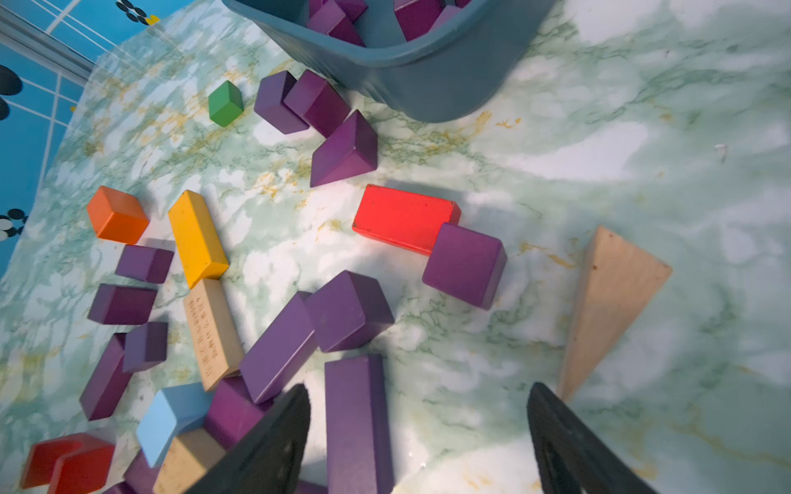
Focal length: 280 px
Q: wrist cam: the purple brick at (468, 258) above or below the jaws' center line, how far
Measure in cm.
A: Up: 2.7 centimetres.
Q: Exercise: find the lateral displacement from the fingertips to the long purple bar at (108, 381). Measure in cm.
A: Left: 24.2 centimetres.
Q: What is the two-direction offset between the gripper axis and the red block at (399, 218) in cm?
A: Left: 0.7 centimetres and up: 2.8 centimetres.
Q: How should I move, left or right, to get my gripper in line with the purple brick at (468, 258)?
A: Right.
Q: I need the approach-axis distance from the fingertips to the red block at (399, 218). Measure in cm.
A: 8.4 centimetres.
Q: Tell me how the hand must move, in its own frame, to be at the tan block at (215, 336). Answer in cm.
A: Left: 13.5 centimetres, down: 5.0 centimetres and forward: 7.8 centimetres.
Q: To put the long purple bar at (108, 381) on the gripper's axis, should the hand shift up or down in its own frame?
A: Down.
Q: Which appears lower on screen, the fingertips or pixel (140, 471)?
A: Pixel (140, 471).
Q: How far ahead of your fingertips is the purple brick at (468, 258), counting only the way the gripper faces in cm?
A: 4.5 centimetres.
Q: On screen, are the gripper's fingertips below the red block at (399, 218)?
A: Yes.
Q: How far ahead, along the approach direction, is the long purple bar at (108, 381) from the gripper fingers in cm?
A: 8.6 centimetres.
